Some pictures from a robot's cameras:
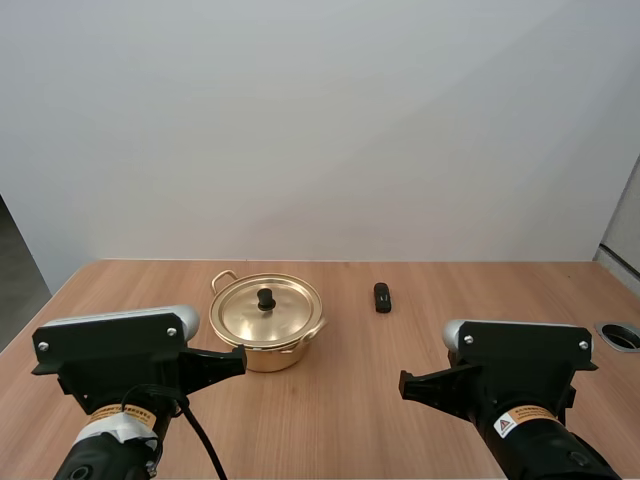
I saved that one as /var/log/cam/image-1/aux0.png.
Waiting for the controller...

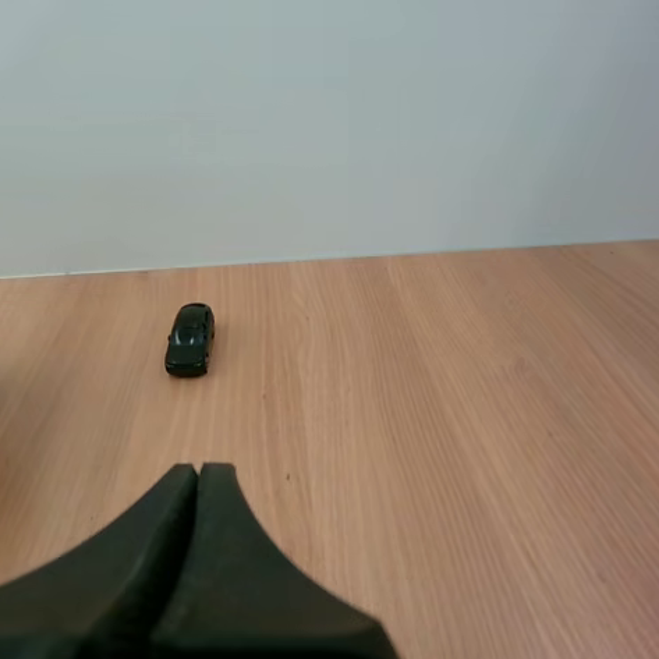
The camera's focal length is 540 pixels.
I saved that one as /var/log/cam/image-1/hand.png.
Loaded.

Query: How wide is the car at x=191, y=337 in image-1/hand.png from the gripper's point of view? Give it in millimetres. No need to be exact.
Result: about 29mm
